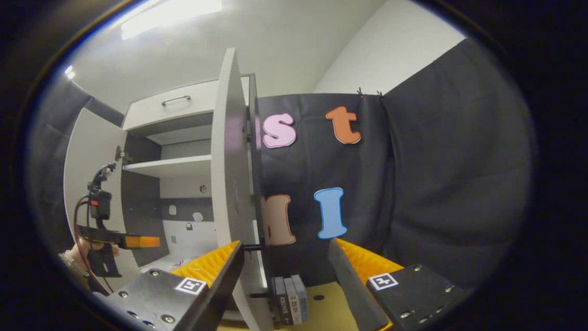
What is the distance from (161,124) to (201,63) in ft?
5.629

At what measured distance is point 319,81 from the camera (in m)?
2.226

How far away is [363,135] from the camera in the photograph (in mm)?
916

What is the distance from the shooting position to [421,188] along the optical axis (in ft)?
2.117

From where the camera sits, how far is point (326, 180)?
83.8cm

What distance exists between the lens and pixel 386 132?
92.3 centimetres

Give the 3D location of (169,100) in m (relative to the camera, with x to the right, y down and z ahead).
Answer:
(-0.418, -0.261, 0.407)

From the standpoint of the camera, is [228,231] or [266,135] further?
[266,135]

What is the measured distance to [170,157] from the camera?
0.620 metres

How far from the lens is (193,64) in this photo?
1379 mm

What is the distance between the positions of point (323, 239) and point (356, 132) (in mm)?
695

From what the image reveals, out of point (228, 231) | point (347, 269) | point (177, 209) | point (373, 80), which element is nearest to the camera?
point (347, 269)

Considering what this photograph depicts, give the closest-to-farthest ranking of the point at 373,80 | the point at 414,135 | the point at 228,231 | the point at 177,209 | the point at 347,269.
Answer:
1. the point at 347,269
2. the point at 228,231
3. the point at 177,209
4. the point at 414,135
5. the point at 373,80

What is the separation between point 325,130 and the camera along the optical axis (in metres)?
0.917

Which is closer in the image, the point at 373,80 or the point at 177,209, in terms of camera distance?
the point at 177,209

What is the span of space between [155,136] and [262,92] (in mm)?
2196

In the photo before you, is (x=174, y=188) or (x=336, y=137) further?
(x=336, y=137)

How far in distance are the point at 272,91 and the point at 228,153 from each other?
258.4 centimetres

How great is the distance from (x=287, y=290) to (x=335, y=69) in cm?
242.8

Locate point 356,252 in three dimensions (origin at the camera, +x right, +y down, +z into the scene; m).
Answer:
(0.053, 0.079, 0.112)

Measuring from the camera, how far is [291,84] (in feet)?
7.429

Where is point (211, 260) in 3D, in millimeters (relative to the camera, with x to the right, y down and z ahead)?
(-63, 82, 96)

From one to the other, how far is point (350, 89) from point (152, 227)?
1.959 m
